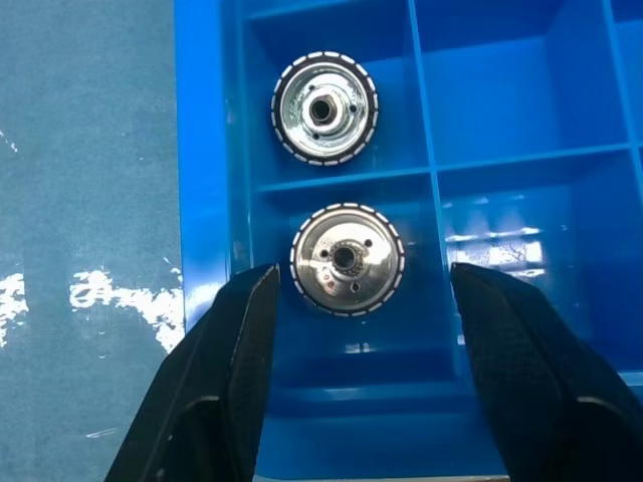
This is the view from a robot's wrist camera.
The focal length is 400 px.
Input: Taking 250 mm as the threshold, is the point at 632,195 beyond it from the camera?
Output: No.
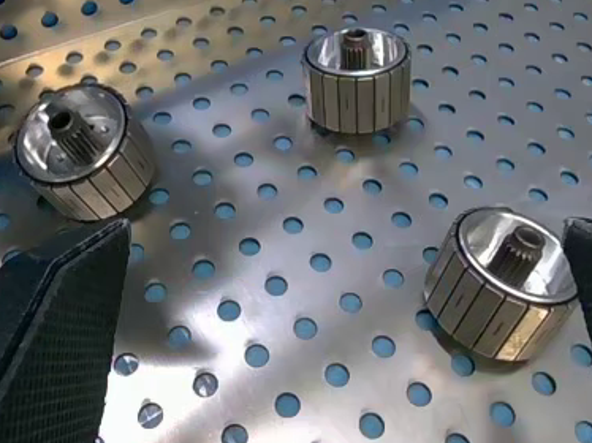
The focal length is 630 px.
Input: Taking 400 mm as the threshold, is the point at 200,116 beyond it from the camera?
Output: No.
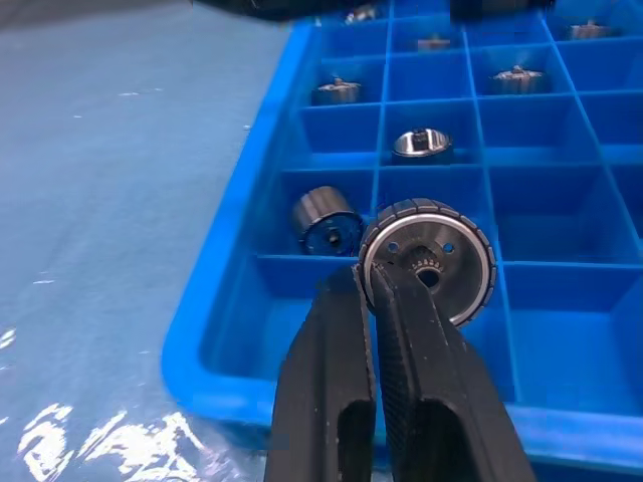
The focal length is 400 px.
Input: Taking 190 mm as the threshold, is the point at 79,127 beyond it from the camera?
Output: Yes.
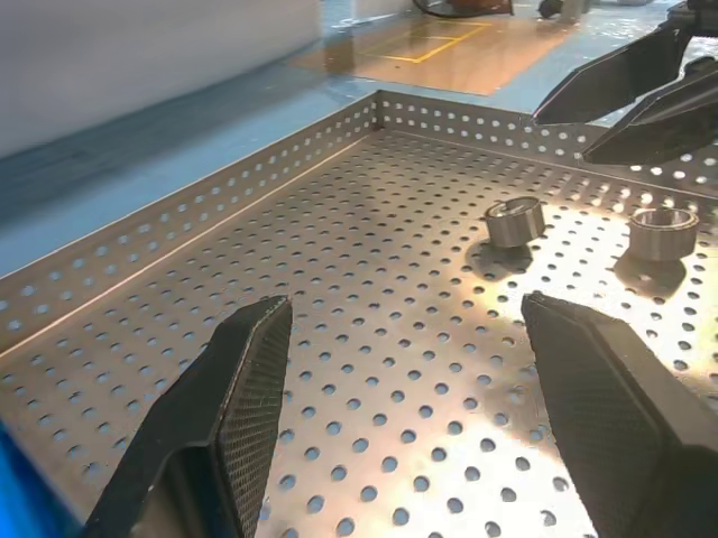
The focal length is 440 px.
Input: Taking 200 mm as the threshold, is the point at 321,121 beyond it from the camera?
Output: Yes.
